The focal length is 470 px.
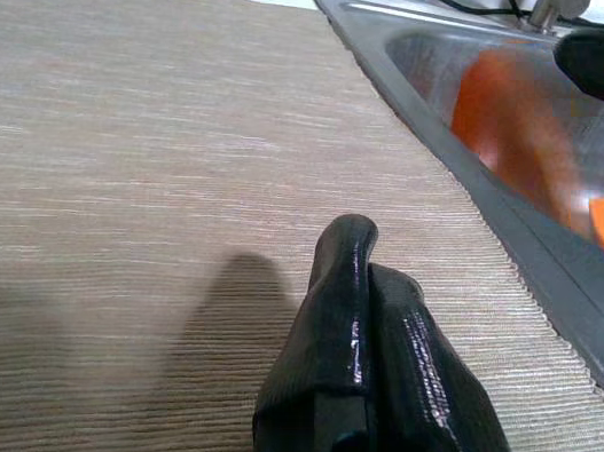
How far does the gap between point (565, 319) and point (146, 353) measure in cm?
11.2

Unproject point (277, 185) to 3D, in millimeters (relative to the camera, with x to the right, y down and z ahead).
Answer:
(-9, -14, 162)

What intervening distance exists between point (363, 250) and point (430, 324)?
0.080ft

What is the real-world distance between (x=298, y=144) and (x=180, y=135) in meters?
0.046

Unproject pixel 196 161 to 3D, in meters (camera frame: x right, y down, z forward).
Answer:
(-0.037, -0.022, 0.165)

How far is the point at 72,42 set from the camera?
236 millimetres

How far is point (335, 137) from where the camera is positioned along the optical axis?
0.203 m

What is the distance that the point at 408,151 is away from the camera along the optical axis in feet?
0.674

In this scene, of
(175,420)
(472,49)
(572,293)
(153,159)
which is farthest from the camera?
(472,49)

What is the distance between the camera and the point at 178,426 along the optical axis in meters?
0.088

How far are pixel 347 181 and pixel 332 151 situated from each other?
23mm

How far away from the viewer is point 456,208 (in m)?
0.172

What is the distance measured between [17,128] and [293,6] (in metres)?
0.279

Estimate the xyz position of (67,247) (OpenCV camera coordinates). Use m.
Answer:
(-0.061, 0.006, 0.121)

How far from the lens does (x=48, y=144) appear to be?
6.24 inches

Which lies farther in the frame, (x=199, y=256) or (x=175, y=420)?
(x=199, y=256)

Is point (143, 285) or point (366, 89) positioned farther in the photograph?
point (366, 89)

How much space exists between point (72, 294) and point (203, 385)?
0.129 feet

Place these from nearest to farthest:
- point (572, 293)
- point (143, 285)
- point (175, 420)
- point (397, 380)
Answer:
point (397, 380) → point (175, 420) → point (143, 285) → point (572, 293)

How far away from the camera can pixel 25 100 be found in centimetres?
18.1

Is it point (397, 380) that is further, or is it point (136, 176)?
point (136, 176)

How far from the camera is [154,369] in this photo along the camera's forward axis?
0.317 ft

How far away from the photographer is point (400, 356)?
6.4 centimetres
